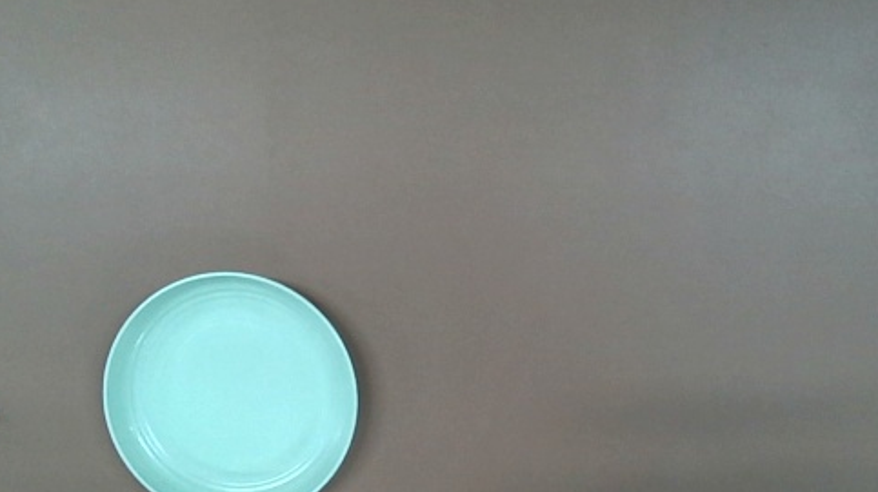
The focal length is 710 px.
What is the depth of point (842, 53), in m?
0.52
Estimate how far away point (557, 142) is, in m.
0.54
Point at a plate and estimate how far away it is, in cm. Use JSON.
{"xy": [231, 394], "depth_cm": 56.4}
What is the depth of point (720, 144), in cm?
53.4
